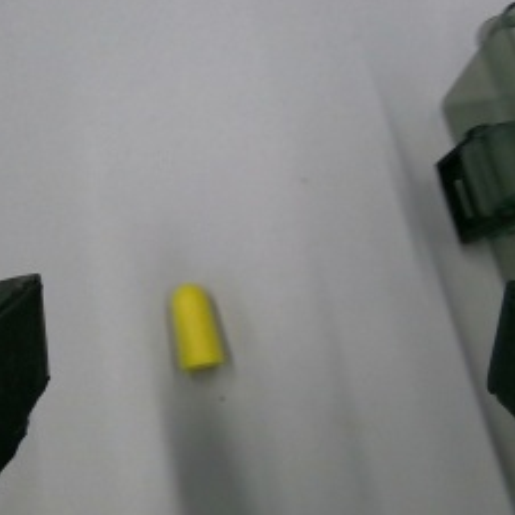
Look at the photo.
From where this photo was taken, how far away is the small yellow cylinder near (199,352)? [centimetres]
13.5 cm

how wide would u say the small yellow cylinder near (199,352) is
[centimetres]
1.2 cm

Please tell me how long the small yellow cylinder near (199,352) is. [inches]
1.0 in

